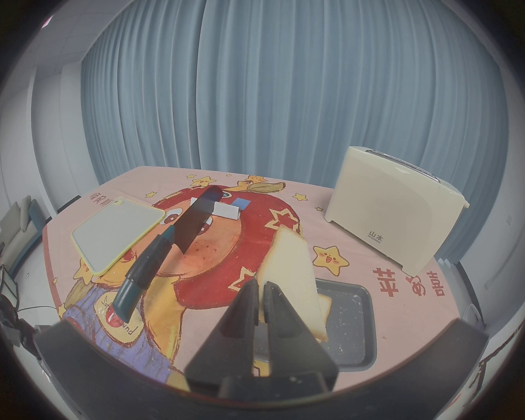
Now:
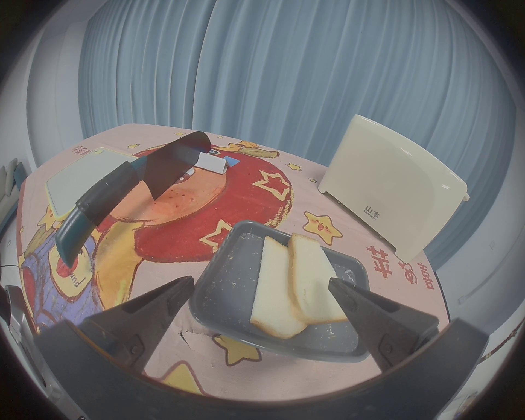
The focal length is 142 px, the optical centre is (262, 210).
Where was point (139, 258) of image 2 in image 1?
[183, 308]
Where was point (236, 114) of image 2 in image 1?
[239, 144]
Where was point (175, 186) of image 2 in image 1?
[198, 237]
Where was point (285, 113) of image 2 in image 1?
[285, 136]
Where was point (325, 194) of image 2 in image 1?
[331, 222]
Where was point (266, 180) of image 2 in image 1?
[276, 219]
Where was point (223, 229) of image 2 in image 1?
[246, 275]
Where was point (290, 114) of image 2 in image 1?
[290, 136]
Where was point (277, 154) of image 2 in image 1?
[283, 185]
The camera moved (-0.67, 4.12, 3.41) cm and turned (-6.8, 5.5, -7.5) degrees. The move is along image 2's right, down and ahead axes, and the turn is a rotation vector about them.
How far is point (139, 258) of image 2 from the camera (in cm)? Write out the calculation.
Match in image 1: (183, 308)
Lens distortion: too large to triangulate
Depth ≈ 10.4 cm
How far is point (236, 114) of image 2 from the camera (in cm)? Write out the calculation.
Match in image 1: (239, 144)
Lens distortion: too large to triangulate
Depth ≈ 84.0 cm
